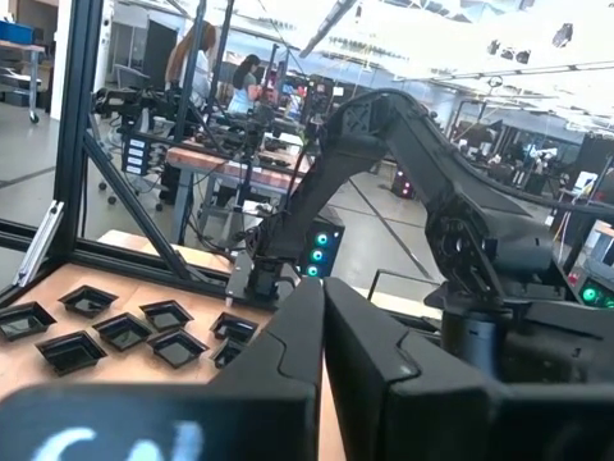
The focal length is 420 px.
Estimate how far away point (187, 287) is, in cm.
71.9
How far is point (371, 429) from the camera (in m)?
0.066
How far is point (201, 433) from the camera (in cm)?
3.5
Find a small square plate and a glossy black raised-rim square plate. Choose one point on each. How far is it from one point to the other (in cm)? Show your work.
Small square plate: pixel (166, 314), depth ≈ 62.8 cm
Glossy black raised-rim square plate: pixel (178, 347), depth ≈ 56.6 cm
Gap in the image plane ≈ 4.6 cm
Depth gap = 62.8 - 56.6 = 6.2 cm
Straight-line distance = sqrt(gap in the image plane^2 + depth gap^2) = sqrt(4.6^2 + 6.2^2) = 7.7 cm
